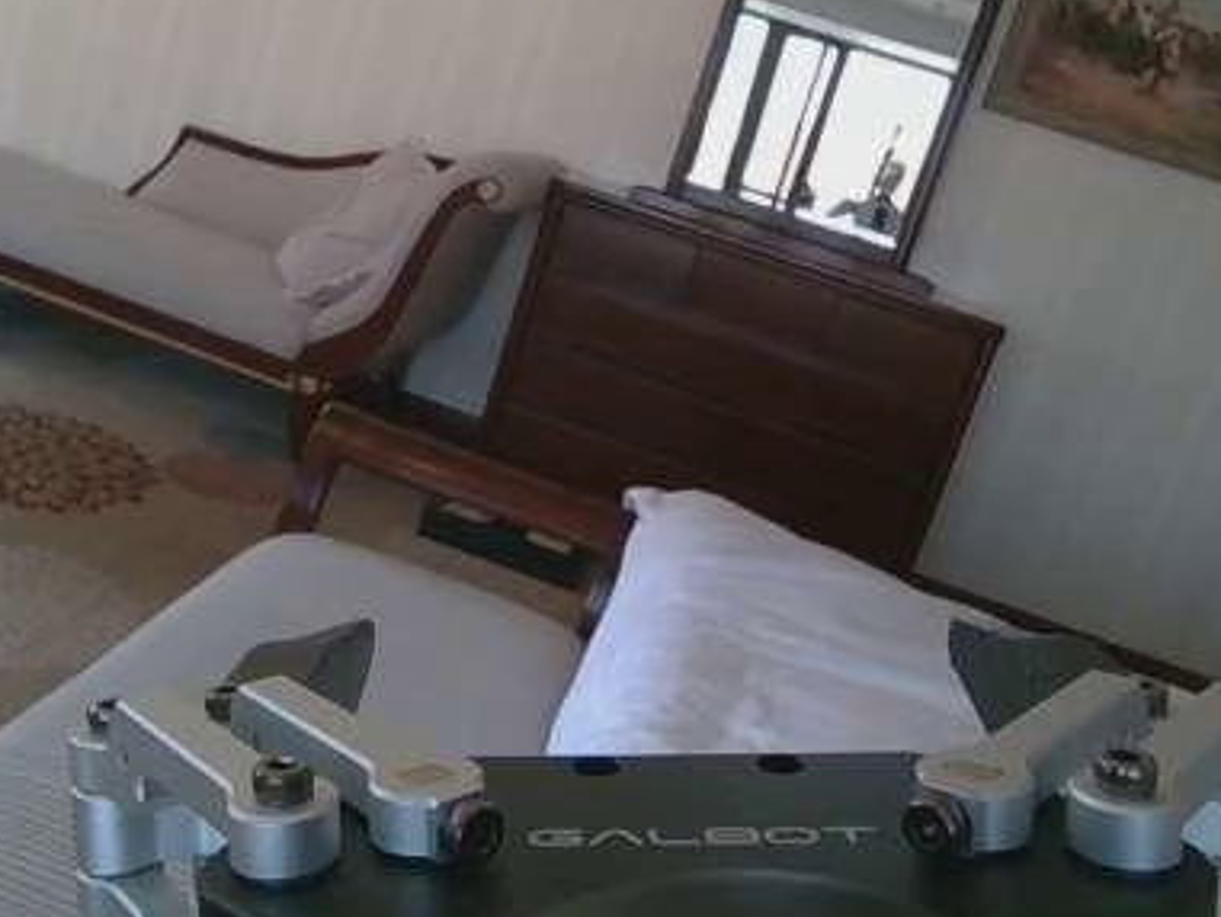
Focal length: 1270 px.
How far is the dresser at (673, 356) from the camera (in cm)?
314.5
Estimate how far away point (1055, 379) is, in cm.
347.5
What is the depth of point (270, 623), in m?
1.397
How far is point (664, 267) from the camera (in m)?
3.132
